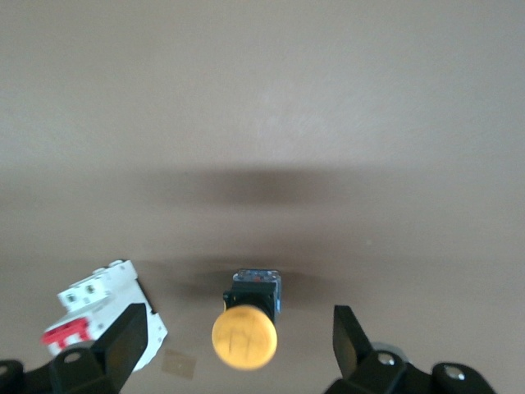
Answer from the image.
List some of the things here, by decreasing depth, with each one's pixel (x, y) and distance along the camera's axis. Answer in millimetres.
white circuit breaker: [93, 303]; 227 mm
yellow push button switch: [244, 337]; 183 mm

